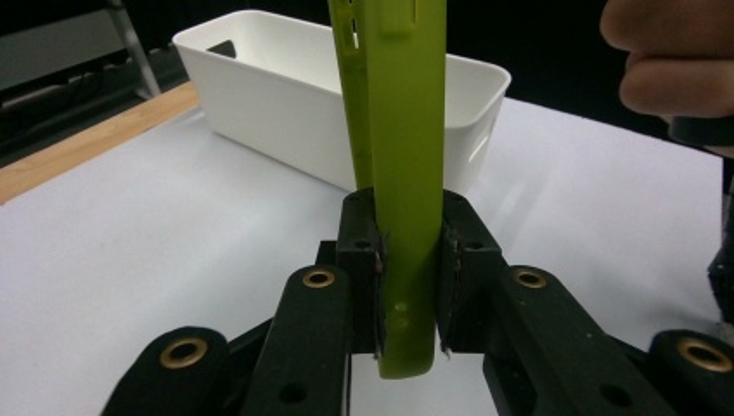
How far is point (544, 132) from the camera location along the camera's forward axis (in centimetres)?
38.2

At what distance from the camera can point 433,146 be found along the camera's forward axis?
80mm

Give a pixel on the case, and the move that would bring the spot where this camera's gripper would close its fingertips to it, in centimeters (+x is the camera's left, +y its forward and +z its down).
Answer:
[402,130], offset (0.2, -3.5, -2.4)

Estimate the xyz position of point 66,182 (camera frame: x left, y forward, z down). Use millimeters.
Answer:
(268, 332, -23)

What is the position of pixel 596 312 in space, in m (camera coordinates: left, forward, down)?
(-0.148, 0.241, 0.067)

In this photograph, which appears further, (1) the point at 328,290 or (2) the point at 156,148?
(2) the point at 156,148

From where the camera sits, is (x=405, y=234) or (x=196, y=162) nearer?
(x=405, y=234)

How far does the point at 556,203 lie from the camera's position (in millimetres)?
310

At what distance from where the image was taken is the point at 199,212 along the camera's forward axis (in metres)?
0.304

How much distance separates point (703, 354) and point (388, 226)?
58 millimetres

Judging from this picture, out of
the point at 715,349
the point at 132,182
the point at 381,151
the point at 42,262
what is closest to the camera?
the point at 715,349

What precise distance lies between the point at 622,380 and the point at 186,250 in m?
0.282

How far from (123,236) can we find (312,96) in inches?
7.10

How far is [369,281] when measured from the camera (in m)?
0.079

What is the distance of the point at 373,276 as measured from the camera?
7.9 centimetres

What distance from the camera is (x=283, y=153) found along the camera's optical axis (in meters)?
0.330

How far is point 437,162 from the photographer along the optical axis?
0.082 m
